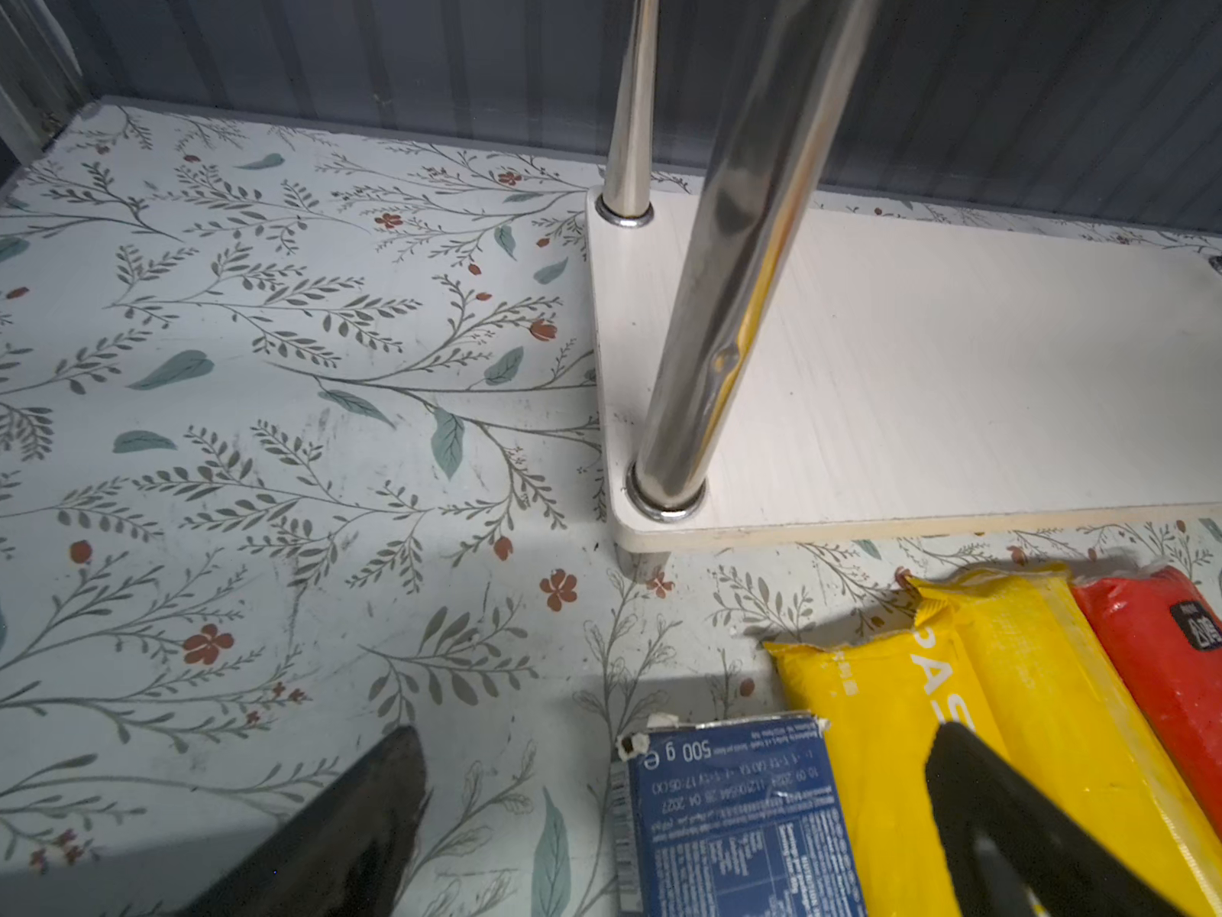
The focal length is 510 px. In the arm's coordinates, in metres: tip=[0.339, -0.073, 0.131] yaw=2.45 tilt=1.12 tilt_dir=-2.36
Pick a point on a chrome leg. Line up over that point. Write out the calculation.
Chrome leg: at (774, 138)
Spot straight below the gripper: (622, 799)
Gap right in the image: about 0.005 m
Gap up in the image: about 0.077 m
Image right, in the arm's axes = (cos(yaw), sin(yaw)) = (cos(2.45), sin(2.45)) = (-0.770, 0.638)
Image up, in the arm's axes = (-sin(yaw), cos(yaw)) = (-0.638, -0.770)
Move = gap right * image right + gap up * image up = 0.005 * (-0.770, 0.638) + 0.077 * (-0.638, -0.770) = (-0.053, -0.056) m
Target = tip + move = (0.339, -0.073) + (-0.053, -0.056) = (0.286, -0.129) m
Distance to move = sqrt((-0.053)^2 + (-0.056)^2) = 0.077 m
Lined up before the move (within 0.02 m)? 0.077 >= 0.02, so no
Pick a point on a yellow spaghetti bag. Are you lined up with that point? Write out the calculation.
Yellow spaghetti bag: at (1084, 750)
Spot straight below the gripper: (622, 799)
Gap right in the image: about 0.184 m
Gap up in the image: about 0.017 m
Image right, in the arm's axes = (cos(yaw), sin(yaw)) = (cos(2.45), sin(2.45)) = (-0.770, 0.638)
Image up, in the arm's axes = (-sin(yaw), cos(yaw)) = (-0.638, -0.770)
Move = gap right * image right + gap up * image up = 0.184 * (-0.770, 0.638) + 0.017 * (-0.638, -0.770) = (-0.153, 0.104) m
Target = tip + move = (0.339, -0.073) + (-0.153, 0.104) = (0.186, 0.031) m
Distance to move = sqrt((-0.153)^2 + 0.104^2) = 0.185 m
Lined up (within 0.02 m)? 0.185 >= 0.02, so no
